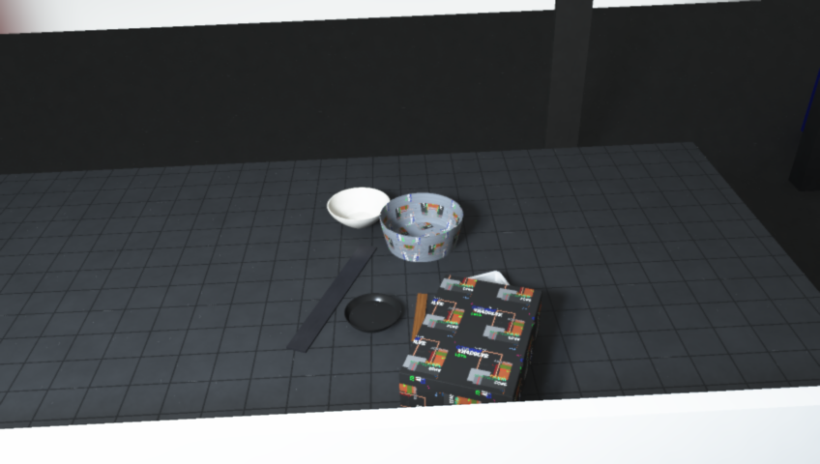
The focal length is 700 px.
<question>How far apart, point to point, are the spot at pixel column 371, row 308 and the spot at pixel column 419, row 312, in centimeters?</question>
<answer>7.9</answer>
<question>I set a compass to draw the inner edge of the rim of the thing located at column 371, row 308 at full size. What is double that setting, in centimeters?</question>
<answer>9.1</answer>
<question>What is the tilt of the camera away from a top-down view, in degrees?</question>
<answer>56</answer>
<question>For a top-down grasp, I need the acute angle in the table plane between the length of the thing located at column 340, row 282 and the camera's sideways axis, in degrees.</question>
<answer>70</answer>
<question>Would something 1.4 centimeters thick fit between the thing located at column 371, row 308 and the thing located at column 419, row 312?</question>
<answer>yes</answer>
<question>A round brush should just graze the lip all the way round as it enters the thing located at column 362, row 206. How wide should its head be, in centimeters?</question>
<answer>11.7</answer>
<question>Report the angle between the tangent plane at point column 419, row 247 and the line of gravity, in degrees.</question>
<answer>11</answer>
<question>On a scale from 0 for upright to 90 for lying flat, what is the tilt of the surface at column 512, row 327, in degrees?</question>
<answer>90</answer>
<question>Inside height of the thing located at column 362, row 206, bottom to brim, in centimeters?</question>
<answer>3.7</answer>
